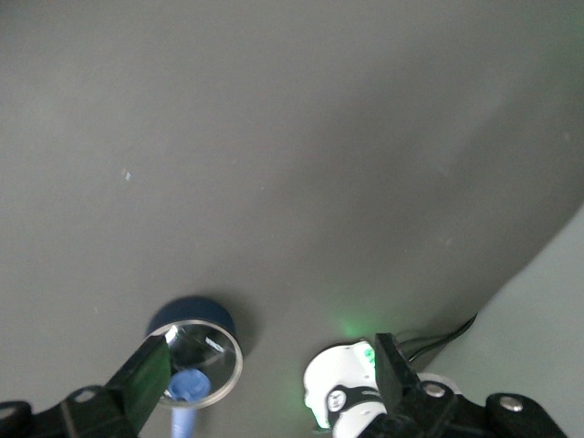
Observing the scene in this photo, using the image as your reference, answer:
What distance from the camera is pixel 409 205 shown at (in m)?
0.68

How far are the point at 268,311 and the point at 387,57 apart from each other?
496mm

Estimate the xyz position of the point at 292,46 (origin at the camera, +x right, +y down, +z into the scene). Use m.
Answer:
(-0.004, -0.271, 0.541)

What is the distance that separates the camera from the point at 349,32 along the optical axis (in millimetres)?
554

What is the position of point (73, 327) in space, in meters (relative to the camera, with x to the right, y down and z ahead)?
(-0.376, 0.177, 0.595)

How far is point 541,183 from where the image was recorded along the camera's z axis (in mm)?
734

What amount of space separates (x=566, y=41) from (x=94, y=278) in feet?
3.07

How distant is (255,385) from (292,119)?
0.53 meters

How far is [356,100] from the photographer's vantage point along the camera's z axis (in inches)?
23.23

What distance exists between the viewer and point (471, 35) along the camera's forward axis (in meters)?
0.60

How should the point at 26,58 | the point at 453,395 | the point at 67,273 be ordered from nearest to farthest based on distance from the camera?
the point at 453,395 < the point at 26,58 < the point at 67,273

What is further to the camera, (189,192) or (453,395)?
(189,192)

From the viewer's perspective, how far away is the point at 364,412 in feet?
1.97

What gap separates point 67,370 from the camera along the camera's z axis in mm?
615

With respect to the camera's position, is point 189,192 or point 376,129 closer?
point 189,192

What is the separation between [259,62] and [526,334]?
29.75 inches

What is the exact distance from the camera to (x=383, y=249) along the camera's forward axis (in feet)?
2.27

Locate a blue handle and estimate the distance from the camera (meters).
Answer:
[183,423], 0.602 meters
